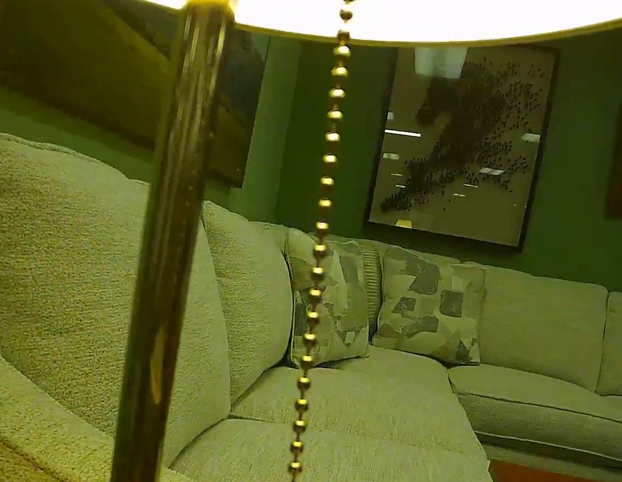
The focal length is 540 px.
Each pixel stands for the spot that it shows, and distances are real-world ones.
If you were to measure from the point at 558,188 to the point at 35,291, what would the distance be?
2.56 metres

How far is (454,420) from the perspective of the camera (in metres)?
1.28

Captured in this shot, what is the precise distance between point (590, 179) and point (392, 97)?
40.63 inches

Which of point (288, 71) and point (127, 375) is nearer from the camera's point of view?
point (127, 375)

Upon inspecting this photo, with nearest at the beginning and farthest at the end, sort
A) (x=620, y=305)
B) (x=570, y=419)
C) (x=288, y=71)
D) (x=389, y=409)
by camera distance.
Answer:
(x=389, y=409) < (x=570, y=419) < (x=620, y=305) < (x=288, y=71)

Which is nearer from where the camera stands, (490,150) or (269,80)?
(269,80)

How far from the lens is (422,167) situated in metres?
2.69

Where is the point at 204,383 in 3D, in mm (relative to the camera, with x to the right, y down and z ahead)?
(-190, 245, 917)

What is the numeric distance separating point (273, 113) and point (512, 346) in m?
1.48

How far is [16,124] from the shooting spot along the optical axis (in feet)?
3.04

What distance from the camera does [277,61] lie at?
2.43 metres

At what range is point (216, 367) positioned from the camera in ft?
3.24

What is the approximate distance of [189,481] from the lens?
17.20 inches

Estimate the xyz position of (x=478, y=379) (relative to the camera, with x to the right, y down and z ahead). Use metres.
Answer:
(0.647, 0.509, 1.979)

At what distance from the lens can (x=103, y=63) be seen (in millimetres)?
1072

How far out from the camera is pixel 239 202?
2108 mm

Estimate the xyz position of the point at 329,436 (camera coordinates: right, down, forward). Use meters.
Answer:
(0.039, 0.371, 0.988)

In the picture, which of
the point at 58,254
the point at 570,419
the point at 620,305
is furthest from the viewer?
the point at 620,305

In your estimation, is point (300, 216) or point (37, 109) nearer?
point (37, 109)

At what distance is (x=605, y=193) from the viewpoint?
257.9 centimetres

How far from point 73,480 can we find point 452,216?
245.4cm

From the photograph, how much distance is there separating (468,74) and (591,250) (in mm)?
1034

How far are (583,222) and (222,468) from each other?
236.8 cm
